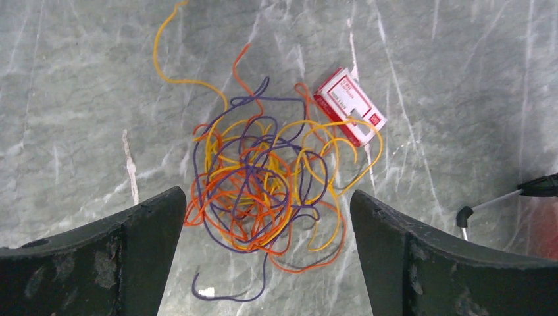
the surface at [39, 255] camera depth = 6 cm
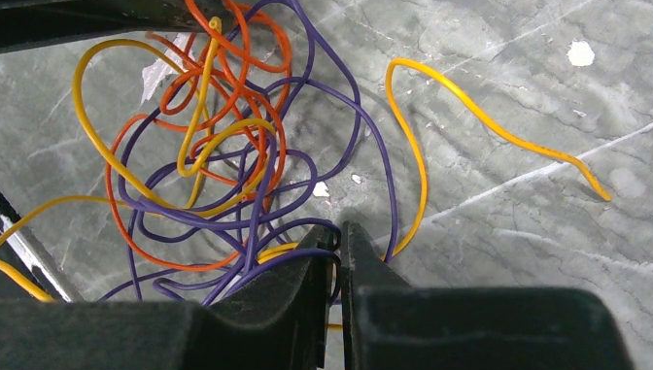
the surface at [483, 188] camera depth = 13 cm
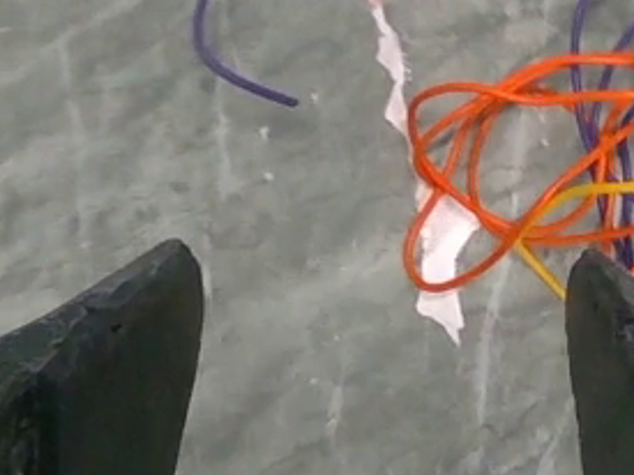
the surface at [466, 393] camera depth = 23 cm
